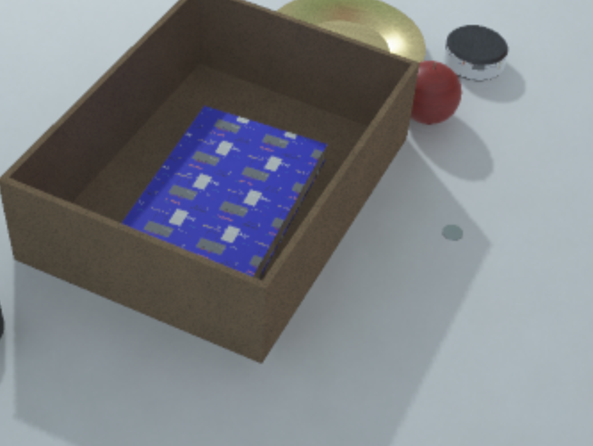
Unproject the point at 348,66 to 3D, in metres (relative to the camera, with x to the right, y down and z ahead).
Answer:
(0.064, -0.190, 1.357)

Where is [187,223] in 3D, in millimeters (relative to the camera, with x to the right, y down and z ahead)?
(-119, 1, 1234)

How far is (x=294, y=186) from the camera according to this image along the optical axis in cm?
128.4

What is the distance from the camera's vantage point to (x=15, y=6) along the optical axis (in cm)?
153.4

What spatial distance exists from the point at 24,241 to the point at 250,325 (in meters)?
0.267

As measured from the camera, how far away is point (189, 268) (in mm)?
1090

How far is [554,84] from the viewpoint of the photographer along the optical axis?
1.493 metres

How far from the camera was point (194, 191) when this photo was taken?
126.9 centimetres

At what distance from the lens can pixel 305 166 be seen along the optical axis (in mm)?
1308

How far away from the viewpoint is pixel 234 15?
4.554 ft

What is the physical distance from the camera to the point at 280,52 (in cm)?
139.3

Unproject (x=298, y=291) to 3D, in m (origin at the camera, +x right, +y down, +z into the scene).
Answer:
(0.002, 0.073, 1.174)

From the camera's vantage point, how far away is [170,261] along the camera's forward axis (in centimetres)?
109.7
